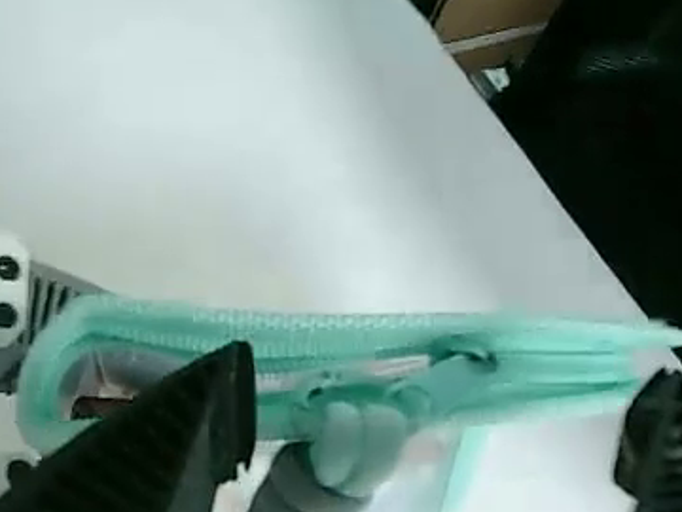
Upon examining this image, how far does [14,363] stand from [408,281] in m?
0.302

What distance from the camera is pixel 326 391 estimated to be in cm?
14.7

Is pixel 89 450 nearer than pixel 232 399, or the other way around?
pixel 89 450

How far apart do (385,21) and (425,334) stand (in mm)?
434

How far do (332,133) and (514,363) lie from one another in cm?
34.3

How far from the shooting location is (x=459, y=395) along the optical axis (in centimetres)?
15.3

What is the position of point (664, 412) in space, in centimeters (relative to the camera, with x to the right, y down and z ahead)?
(4.3, 2.1, 11.6)

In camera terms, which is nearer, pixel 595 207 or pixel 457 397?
pixel 457 397

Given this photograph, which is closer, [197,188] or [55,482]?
[55,482]

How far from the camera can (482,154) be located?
0.533 metres

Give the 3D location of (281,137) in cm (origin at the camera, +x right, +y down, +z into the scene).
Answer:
(-3.3, -6.5, 46.9)

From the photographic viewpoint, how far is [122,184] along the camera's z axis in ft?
1.340

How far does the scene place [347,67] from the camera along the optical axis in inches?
20.55

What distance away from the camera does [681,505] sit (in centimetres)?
9.8

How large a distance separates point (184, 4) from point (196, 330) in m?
0.370

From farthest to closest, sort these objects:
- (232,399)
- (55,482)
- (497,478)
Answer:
(497,478) > (232,399) > (55,482)

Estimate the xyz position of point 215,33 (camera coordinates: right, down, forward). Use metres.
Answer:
(-0.073, -0.128, 0.487)

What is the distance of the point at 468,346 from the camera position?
0.158 m

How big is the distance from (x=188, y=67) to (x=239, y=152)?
60 millimetres

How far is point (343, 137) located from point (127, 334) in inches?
13.49

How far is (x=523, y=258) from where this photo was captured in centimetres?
50.2

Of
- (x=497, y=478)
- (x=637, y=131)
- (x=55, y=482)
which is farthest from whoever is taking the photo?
(x=637, y=131)

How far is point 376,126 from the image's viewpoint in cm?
50.6
